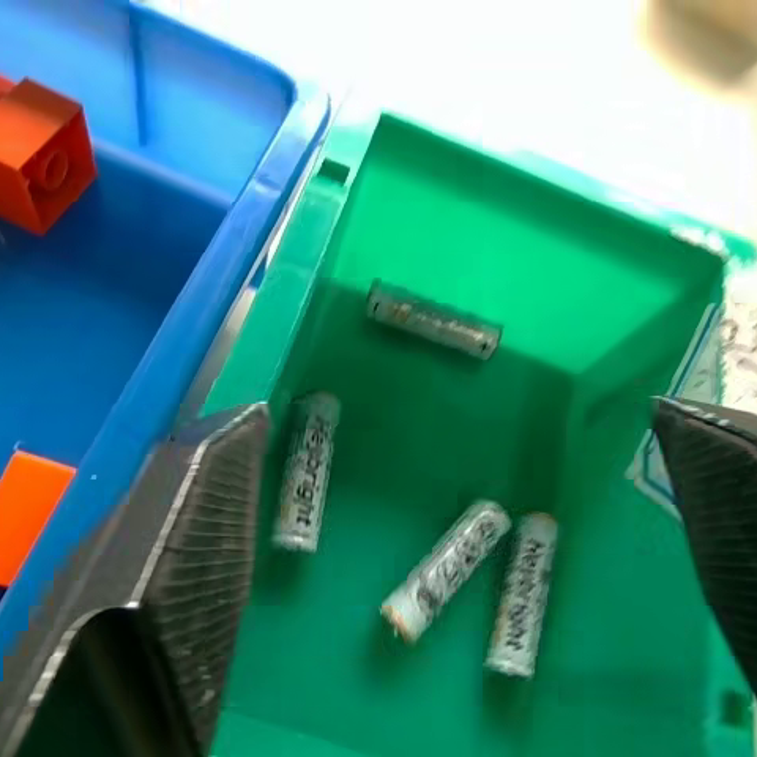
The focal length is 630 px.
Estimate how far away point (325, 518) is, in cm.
19.8
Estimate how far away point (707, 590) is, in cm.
8.5
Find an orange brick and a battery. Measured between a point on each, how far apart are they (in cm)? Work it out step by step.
Orange brick: pixel (32, 484), depth ≈ 15.9 cm
Battery: pixel (410, 607), depth ≈ 18.2 cm
Offset across the image ≈ 10.6 cm
Depth offset = 18.2 - 15.9 = 2.3 cm
Distance = √(offset across the image² + depth offset²) = √(10.6² + 2.3²) = 10.8 cm
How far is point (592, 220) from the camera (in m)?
0.177
